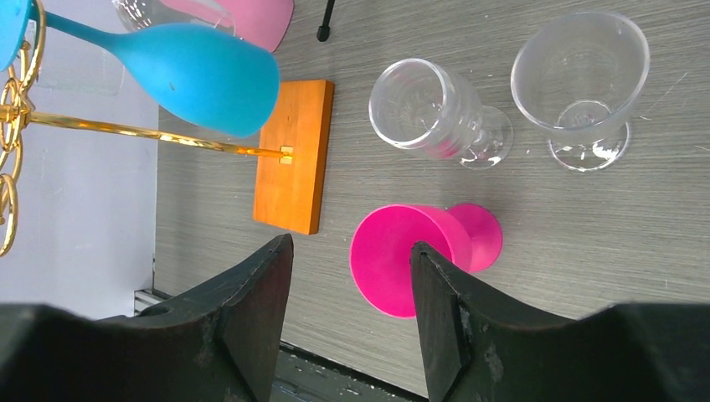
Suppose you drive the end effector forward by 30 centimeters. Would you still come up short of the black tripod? yes
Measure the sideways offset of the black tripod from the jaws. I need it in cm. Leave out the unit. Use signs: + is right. -4.3
